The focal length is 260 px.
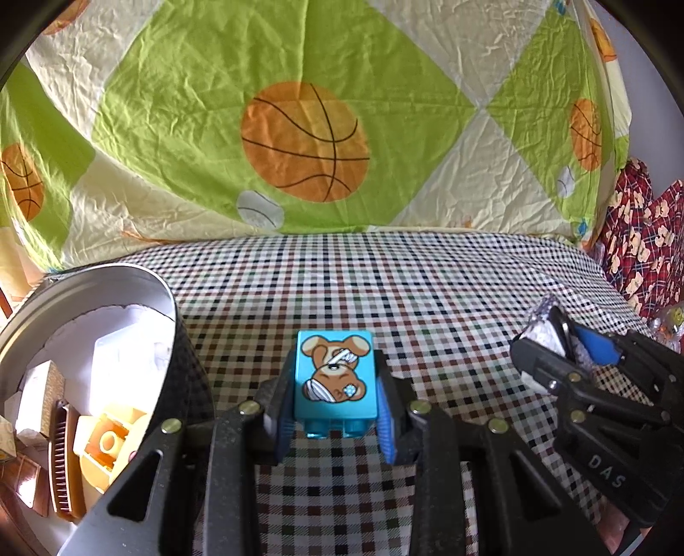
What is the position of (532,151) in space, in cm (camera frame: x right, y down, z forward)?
(32.6, -23.2, 29.1)

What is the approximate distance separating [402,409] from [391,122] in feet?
1.03

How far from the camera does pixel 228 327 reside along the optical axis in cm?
21.4

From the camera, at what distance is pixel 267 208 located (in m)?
0.33

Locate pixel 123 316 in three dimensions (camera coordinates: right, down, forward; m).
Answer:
(-0.202, 0.023, 0.189)

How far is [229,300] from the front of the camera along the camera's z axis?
24.3cm

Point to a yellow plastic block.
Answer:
[105, 445]

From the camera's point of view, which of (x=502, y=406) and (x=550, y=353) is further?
(x=502, y=406)

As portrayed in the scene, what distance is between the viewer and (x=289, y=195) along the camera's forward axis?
31.7 cm

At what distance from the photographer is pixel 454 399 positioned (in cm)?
16.1

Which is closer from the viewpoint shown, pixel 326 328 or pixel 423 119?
pixel 326 328

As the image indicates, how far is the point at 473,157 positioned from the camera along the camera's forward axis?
0.994ft

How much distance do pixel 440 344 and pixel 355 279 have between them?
0.12 m

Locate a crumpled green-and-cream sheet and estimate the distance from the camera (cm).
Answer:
(299, 107), 24.0 cm

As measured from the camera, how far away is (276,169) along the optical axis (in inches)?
11.25

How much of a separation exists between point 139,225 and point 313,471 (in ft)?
1.27

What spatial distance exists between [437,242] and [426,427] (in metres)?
0.34

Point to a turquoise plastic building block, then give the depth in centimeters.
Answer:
(336, 381), 9.6 centimeters

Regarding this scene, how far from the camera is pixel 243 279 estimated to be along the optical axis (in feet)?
0.90

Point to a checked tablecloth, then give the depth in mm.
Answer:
[385, 291], 262 mm

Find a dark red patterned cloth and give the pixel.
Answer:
(637, 240)

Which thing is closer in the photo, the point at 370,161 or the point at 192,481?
the point at 192,481

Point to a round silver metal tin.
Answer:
[107,278]
